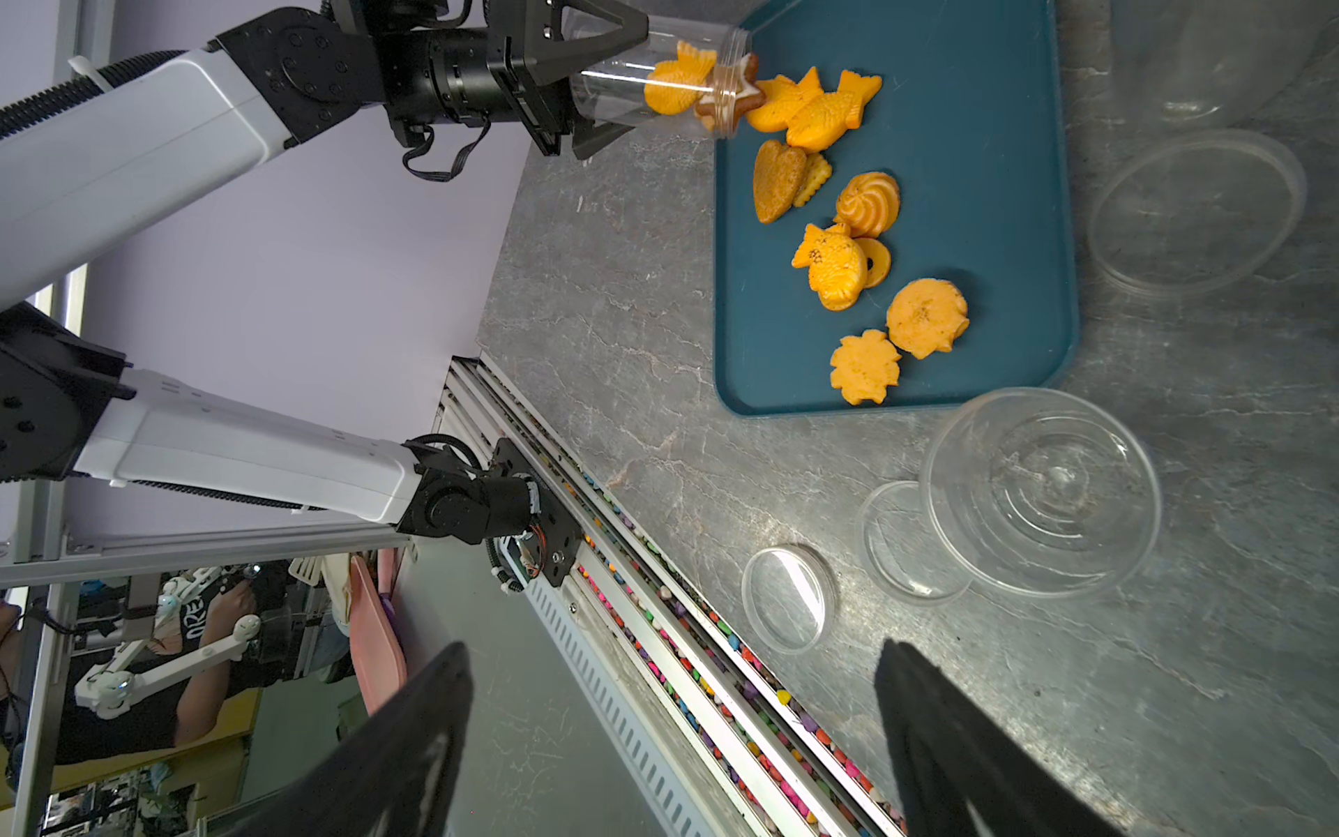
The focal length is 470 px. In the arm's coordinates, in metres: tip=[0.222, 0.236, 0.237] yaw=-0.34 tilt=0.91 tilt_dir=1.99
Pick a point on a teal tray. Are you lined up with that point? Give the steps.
Teal tray: pixel (978, 181)
Where the gripper would land if lowered vertically: (945, 552)
Error right in the picture ~ 0.032 m
Error up in the picture ~ 0.195 m
Picture right, in the arm's axes = (cos(yaw), sin(yaw)) = (cos(-0.34), sin(-0.34)) = (0.943, -0.333)
Picture up, in the arm's axes = (-sin(yaw), cos(yaw)) = (0.333, 0.943)
Move = error right * picture right + error up * picture up = 0.032 * (0.943, -0.333) + 0.195 * (0.333, 0.943) = (0.095, 0.173) m
Target = tip + move = (0.222, 0.236) + (0.095, 0.173) = (0.317, 0.409) m
Length of the move = sqrt(0.095**2 + 0.173**2) = 0.197 m
Lined up (within 0.02 m)? 0.197 >= 0.02, so no
